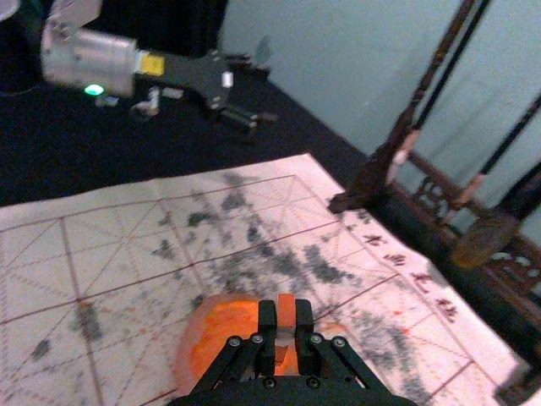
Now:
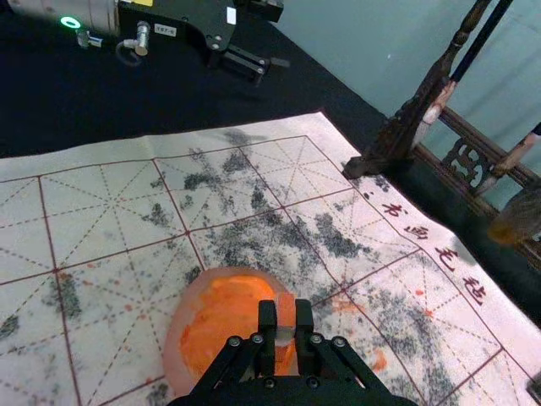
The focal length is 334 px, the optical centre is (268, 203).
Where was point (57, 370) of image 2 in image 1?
[83, 385]
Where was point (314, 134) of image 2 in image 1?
[302, 173]
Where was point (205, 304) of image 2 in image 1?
[210, 325]
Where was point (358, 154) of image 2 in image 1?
[342, 191]
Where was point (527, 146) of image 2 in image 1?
[478, 184]
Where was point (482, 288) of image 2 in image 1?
[453, 308]
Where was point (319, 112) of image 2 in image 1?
[306, 154]
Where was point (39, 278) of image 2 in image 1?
[65, 307]
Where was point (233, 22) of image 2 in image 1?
[229, 85]
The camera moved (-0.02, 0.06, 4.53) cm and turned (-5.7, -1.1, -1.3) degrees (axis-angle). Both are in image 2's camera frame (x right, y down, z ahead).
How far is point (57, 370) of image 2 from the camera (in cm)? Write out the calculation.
Same point in image 1: (83, 385)
Lens distortion: small
Corrected for the turn = (83, 385) rotated by (5.7, 1.1, 1.3) degrees = (96, 339)
Parallax in x = 96 - 57 = 39 px
Pixels from centre = 96 - 268 = -172 px
Depth = (focal length · move right - pixels from centre · move ahead) / parallax = (334 · (-0.02) - (-172) · 4.53) / 39 = (-6.68 - (-779.16)) / 39 = 772.48 / 39 = 19.8 cm
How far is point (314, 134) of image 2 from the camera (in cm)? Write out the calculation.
Same point in image 1: (302, 173)
Lens distortion: small
Corrected for the turn = (302, 173) rotated by (5.7, 1.1, 1.3) degrees = (310, 140)
Parallax in y = 140 - 134 = 6 px, too small to triangulate
Estimated depth ≈ 43.8 cm
